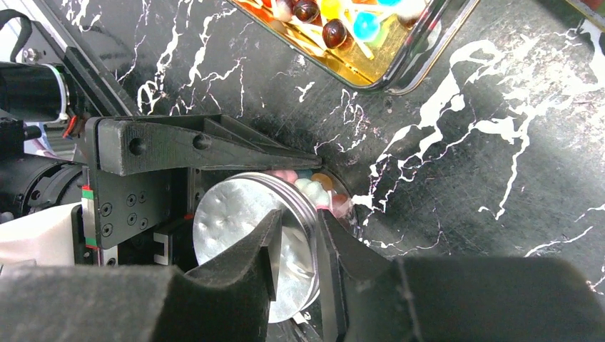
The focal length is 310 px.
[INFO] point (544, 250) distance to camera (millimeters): 154
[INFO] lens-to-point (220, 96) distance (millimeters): 243
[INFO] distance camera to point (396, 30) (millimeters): 160
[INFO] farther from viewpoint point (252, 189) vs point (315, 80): point (315, 80)
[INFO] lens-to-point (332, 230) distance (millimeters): 112
